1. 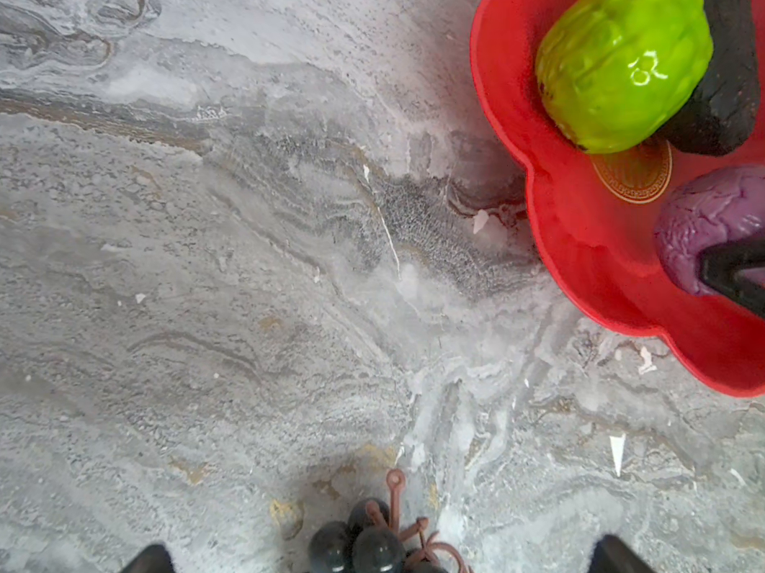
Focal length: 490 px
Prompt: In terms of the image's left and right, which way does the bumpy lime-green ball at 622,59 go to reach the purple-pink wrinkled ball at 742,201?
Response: Right.

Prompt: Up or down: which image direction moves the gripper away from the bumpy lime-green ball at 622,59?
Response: Down.

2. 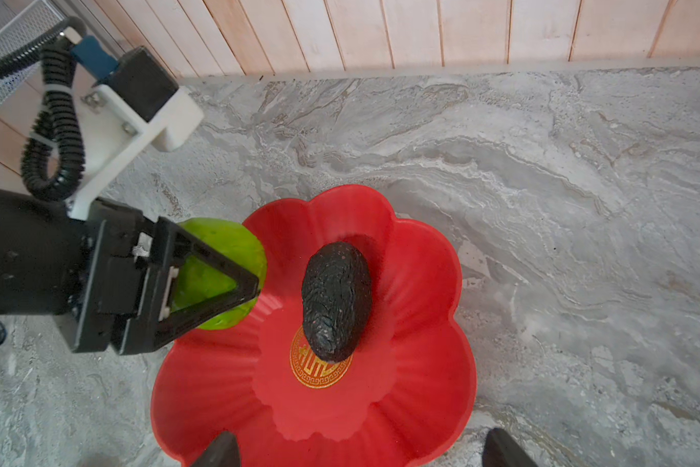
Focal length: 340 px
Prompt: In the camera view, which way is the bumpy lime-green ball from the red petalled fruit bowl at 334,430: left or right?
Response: Left.

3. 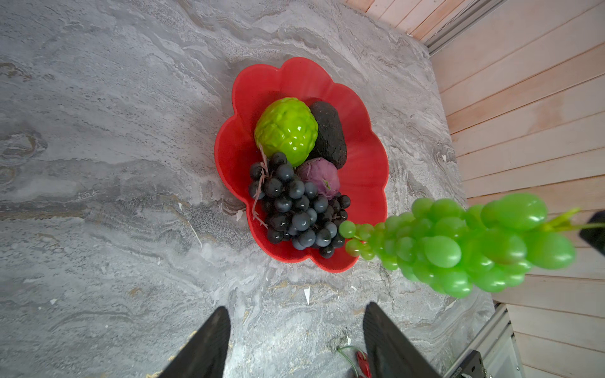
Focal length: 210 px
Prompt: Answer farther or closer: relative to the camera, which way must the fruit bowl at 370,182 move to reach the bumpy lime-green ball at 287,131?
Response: Closer.

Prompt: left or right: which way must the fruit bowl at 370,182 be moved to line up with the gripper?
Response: Left.

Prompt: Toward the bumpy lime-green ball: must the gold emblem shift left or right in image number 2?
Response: Left.

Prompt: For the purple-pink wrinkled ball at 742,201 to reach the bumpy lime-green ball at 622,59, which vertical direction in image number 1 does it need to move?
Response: Up.

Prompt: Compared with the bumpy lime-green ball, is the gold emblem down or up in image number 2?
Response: Down.

